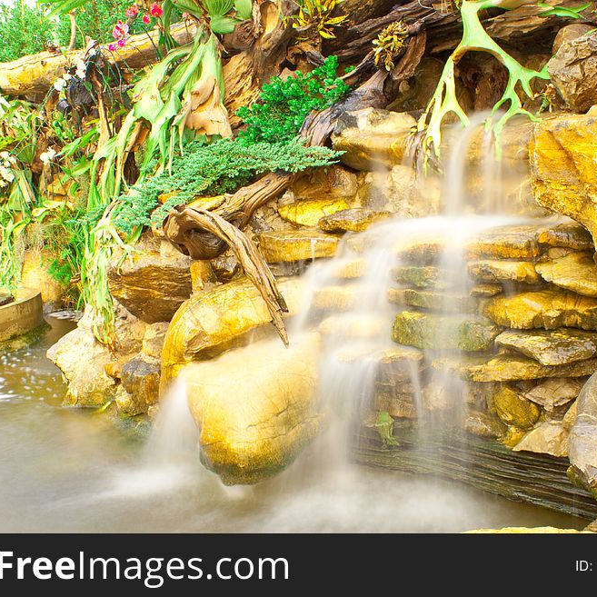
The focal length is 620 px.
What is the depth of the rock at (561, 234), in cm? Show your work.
Opposite edges: (536, 234), (593, 242)
Real span: about 35.9 cm
Apparent span = sqrt((593 - 536)^2 + (242 - 234)^2) = 58 px
Depth = focal length * real span / apparent span = 620 * 35.9 / 58 = 383.8 cm
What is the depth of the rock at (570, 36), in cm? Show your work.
Opposite edges: (551, 53), (594, 26)
Real span: about 44.0 cm
Apparent span = sqrt((594 - 551)^2 + (53 - 26)^2) = 51 px
Depth = focal length * real span / apparent span = 620 * 44.0 / 51 = 534.9 cm
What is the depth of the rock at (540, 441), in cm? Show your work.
Opposite edges: (512, 448), (567, 456)
Real span: about 33.3 cm
Apparent span = sqrt((567 - 512)^2 + (456 - 448)^2) = 56 px
Depth = focal length * real span / apparent span = 620 * 33.3 / 56 = 368.7 cm
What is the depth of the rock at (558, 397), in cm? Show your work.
Opposite edges: (534, 403), (583, 379)
Real span: about 33.4 cm
Apparent span = sqrt((583 - 534)^2 + (403 - 379)^2) = 55 px
Depth = focal length * real span / apparent span = 620 * 33.4 / 55 = 376.5 cm
